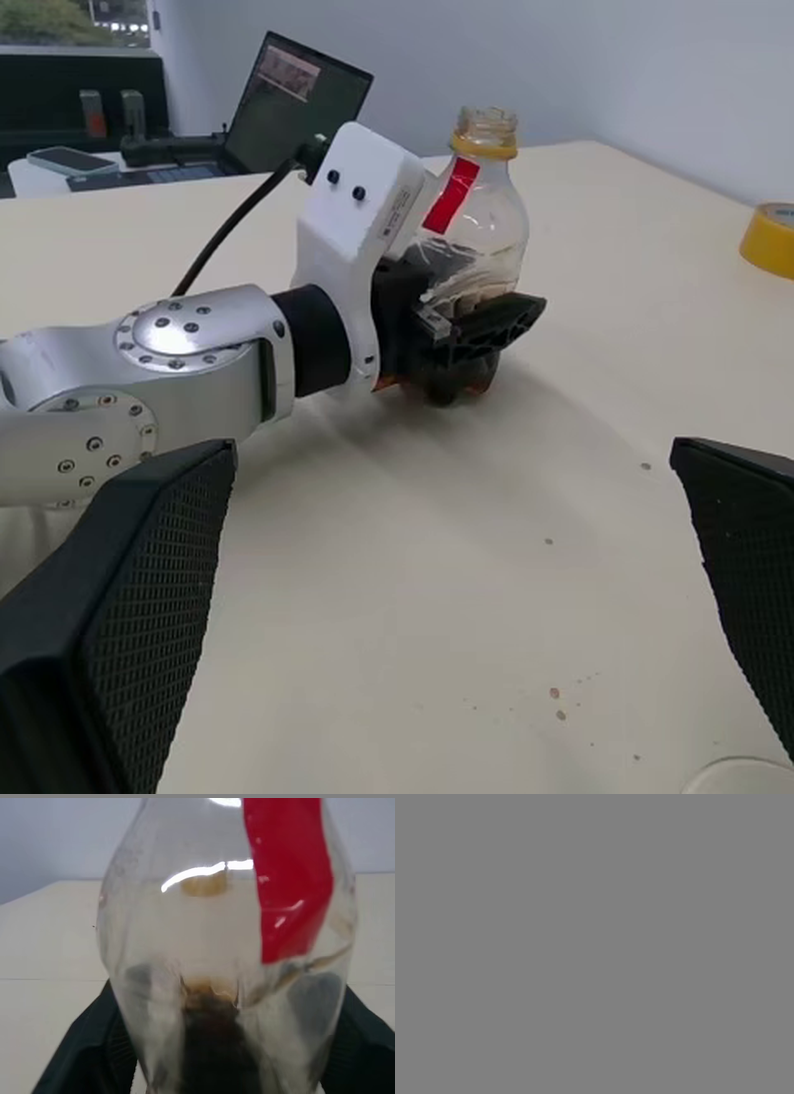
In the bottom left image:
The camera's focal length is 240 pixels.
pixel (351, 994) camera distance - 77 millimetres
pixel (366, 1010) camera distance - 72 millimetres
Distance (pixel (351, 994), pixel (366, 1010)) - 6 millimetres
